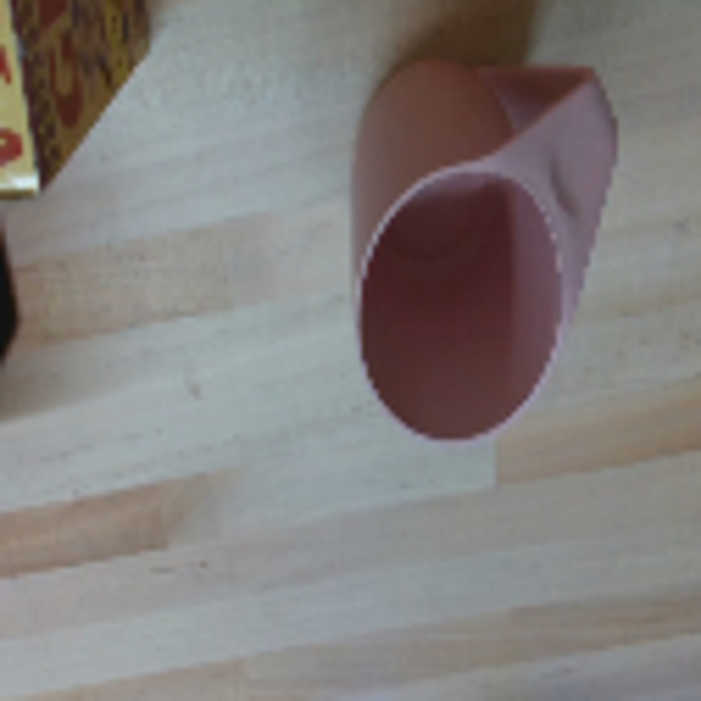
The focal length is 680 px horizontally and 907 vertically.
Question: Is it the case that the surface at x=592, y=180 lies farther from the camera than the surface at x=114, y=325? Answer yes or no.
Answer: no

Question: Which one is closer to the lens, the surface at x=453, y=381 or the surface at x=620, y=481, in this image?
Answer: the surface at x=453, y=381

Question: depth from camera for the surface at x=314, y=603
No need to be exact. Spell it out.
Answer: forty-three centimetres

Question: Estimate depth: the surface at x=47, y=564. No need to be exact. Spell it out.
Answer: forty-two centimetres

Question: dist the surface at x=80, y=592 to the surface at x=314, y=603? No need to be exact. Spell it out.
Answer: fourteen centimetres

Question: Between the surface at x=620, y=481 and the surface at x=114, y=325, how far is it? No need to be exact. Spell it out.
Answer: twenty-nine centimetres

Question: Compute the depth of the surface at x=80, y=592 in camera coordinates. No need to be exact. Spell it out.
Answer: forty-three centimetres

